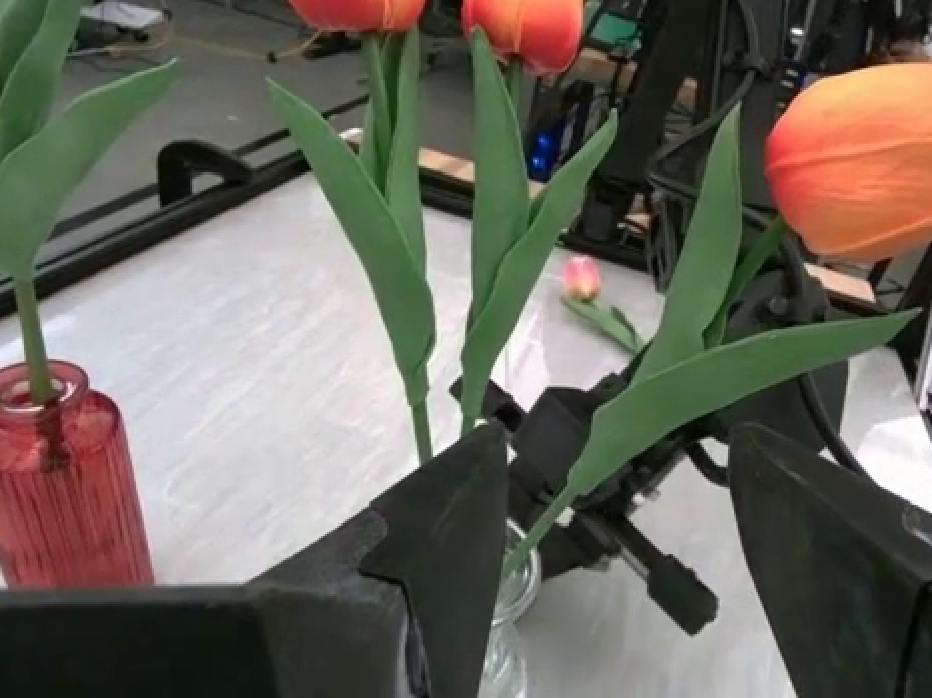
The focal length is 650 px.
Prompt: I'd like the distance from the camera to the red vase at (43, 468). Tell me briefly.
Response: Roughly 24.1 centimeters.

Prompt: How far do I shift left or right to line up with the red vase at (43, 468)? Tell me briefly.
Response: Should be 20.5 centimeters to the left.

Prompt: How far is the red vase at (43, 468) displaced vertically from the end effector's aim, in the end effector frame? Tell me briefly.
Response: Looks like 7.1 centimeters down.

